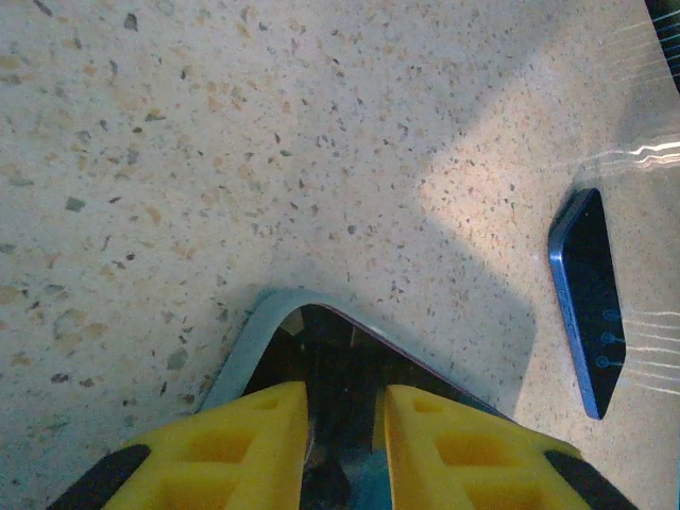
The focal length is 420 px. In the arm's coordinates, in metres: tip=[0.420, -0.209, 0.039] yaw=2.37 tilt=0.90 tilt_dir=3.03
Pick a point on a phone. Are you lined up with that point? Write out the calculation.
Phone: at (340, 351)
Where the gripper would land if it went straight down: (279, 382)
Gap right in the image ≈ 0.011 m
Gap up in the image ≈ 0.009 m
Image right, in the arm's axes = (cos(yaw), sin(yaw)) = (cos(2.37), sin(2.37)) = (-0.717, 0.697)
Image up, in the arm's axes = (-sin(yaw), cos(yaw)) = (-0.697, -0.717)
Move = gap right · image right + gap up · image up = 0.011 · (-0.717, 0.697) + 0.009 · (-0.697, -0.717) = (-0.014, 0.001) m
Target = tip + move = (0.420, -0.209) + (-0.014, 0.001) = (0.406, -0.208) m
Length of the move = √((-0.014)² + 0.001²) = 0.014 m
Lined up (within 0.02 m)? 0.014 < 0.02, so yes
